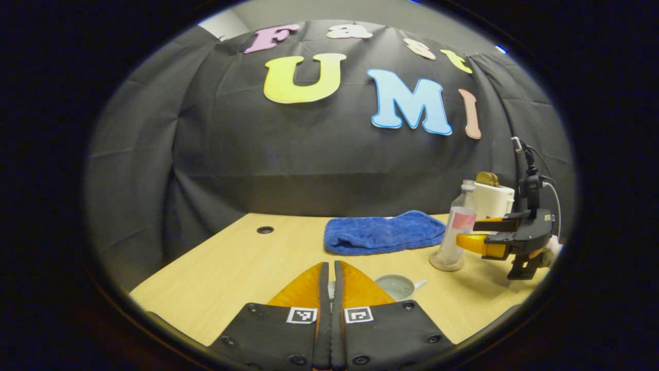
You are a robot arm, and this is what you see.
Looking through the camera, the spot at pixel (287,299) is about 8 cm away.
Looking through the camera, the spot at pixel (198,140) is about 51 cm away.
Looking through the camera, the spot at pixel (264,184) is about 59 cm away.
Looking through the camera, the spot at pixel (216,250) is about 33 cm away.
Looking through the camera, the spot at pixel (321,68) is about 51 cm away.
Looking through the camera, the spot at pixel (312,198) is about 61 cm away.
